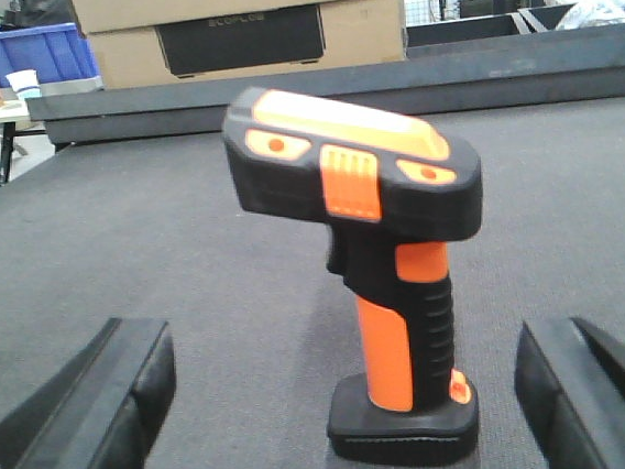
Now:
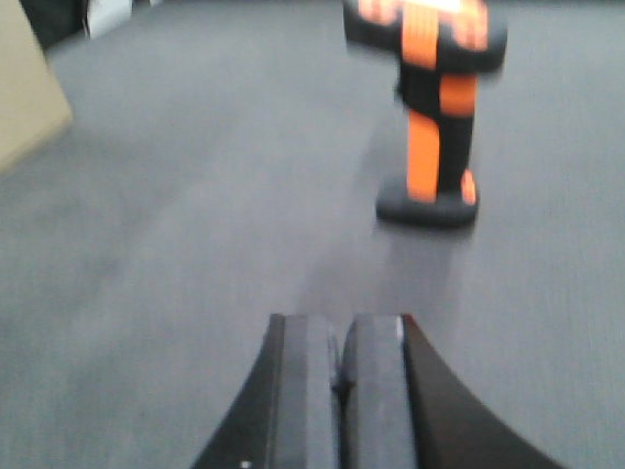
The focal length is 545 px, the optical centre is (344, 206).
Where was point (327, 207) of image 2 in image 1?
[256, 439]
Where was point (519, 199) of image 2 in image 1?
hidden
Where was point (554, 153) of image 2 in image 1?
[553, 307]
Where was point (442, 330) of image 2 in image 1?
out of view
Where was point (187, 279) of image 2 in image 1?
out of view
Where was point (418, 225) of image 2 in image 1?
[395, 459]
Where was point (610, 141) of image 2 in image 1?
[618, 281]
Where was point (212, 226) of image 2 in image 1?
out of view
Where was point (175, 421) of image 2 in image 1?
out of view
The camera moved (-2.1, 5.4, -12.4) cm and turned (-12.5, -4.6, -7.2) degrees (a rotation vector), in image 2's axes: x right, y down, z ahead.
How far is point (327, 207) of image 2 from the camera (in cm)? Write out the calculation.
Same point in image 1: (256, 439)
Lens distortion: small
Corrected for the turn = (256, 439) rotated by (12.5, 4.6, 7.2) degrees = (285, 298)
Parallax in y = 298 − 207 = 91 px
Pixels from centre = 298 − 206 = 92 px
Depth = (focal length × move down − pixels from centre × move ahead) / parallax = (545 × 5.4 − 92 × (-12.4)) / 91 = (2943 − (-1140.8)) / 91 = 4083.8 / 91 = 44.9 cm
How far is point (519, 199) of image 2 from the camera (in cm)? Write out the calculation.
Same point in image 1: hidden, so can't triangulate
Estimated depth ≈ 44.3 cm
